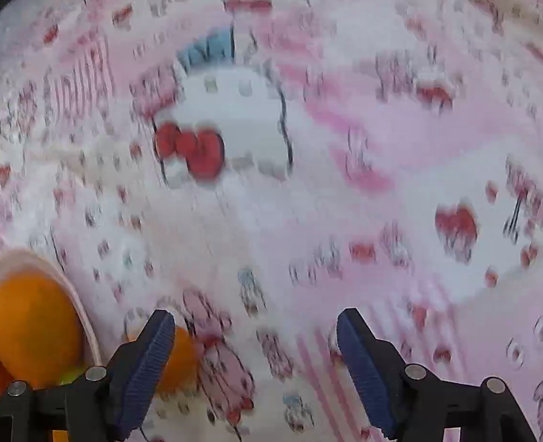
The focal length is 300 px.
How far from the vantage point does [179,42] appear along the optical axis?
0.210 m

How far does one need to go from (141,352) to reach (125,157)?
159mm

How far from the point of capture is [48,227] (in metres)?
0.204

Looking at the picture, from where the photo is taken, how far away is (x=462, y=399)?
6.2cm

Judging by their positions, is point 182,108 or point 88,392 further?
point 182,108

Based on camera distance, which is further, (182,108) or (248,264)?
(182,108)

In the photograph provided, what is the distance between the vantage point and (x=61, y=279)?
6.51 inches

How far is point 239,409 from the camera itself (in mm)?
145

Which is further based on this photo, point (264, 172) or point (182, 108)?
point (182, 108)

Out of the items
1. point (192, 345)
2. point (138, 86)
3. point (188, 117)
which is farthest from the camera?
point (138, 86)

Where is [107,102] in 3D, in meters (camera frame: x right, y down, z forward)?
(-0.140, -0.105, 0.213)

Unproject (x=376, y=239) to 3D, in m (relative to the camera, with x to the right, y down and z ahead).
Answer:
(0.055, 0.009, 0.149)

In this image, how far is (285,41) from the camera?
0.628ft

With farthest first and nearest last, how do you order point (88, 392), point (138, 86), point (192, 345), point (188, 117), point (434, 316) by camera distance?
point (138, 86)
point (188, 117)
point (192, 345)
point (434, 316)
point (88, 392)

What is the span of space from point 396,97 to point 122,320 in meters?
0.233

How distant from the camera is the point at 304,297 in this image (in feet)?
0.489

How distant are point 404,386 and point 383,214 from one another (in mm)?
100

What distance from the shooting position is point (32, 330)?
12.7 cm

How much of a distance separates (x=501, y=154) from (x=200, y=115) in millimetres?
202

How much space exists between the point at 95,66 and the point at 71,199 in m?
0.141

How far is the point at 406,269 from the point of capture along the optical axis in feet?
0.467

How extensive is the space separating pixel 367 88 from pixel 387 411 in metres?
0.176

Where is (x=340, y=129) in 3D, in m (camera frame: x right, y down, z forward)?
(0.041, -0.054, 0.167)
